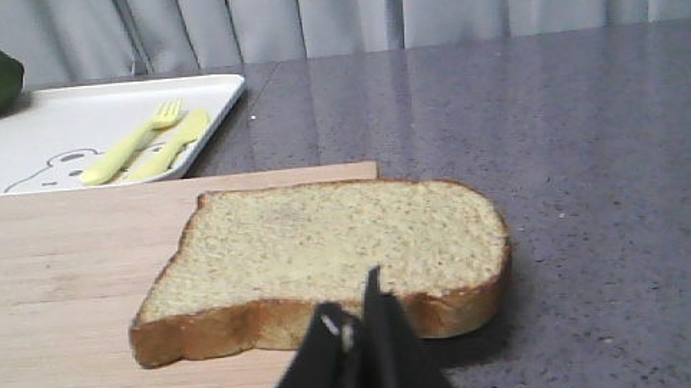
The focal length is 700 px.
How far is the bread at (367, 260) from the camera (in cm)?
27.5
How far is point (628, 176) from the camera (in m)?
0.396
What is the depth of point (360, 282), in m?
0.261
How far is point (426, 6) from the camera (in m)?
0.731
